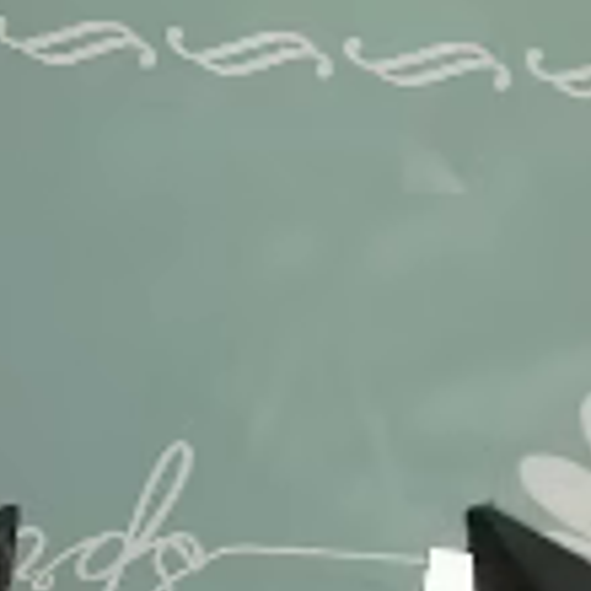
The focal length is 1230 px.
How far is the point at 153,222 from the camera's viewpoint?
26.6cm

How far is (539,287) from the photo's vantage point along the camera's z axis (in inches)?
10.57

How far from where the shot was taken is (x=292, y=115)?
25.6 centimetres

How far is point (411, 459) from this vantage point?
28.5cm

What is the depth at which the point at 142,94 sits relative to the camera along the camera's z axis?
0.837 feet

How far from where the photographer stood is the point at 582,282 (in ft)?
0.878

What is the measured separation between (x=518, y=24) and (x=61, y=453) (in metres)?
0.140

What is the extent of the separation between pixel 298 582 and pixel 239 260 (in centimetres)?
8.4

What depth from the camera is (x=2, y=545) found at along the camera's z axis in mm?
180

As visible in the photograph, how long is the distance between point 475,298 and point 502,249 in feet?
0.040

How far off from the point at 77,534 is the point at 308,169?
0.107 meters

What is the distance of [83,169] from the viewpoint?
262 mm

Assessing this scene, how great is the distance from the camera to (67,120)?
0.846 ft

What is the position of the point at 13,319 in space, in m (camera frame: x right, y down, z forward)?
(-0.064, 0.005, 0.275)

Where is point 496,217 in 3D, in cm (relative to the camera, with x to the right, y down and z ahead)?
(4.2, -1.6, 26.3)

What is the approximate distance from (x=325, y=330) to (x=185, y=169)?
4.7 centimetres

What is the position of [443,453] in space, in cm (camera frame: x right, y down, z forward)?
(3.4, 3.6, 28.4)

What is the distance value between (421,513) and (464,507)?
1.0cm
